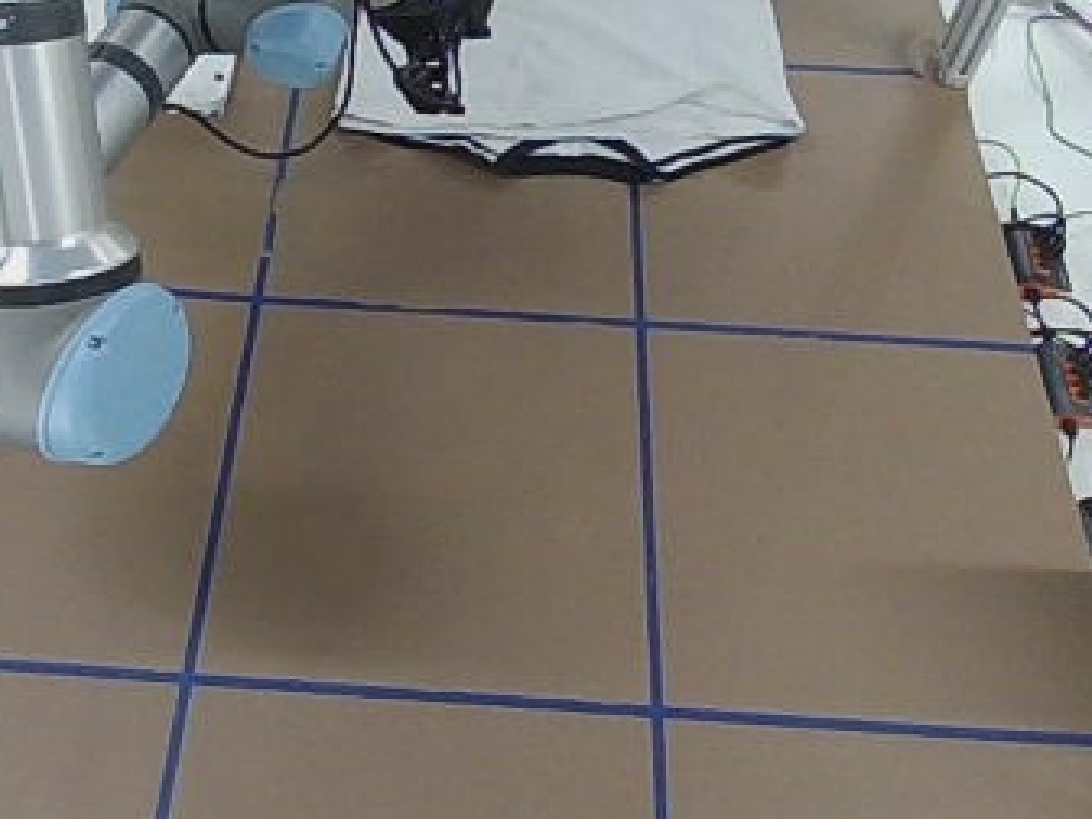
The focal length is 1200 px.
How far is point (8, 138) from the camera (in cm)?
68.6
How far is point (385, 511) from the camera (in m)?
1.115
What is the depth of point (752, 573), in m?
1.080
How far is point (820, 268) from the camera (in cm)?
128.7
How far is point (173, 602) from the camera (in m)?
1.062
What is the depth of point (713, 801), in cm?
96.5
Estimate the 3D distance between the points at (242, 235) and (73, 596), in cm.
43.3
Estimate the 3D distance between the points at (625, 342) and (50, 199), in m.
0.681
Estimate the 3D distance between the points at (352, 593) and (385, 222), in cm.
43.2
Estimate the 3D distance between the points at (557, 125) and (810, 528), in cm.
54.7
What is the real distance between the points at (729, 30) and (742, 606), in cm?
74.6
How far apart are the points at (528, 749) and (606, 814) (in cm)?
7.9
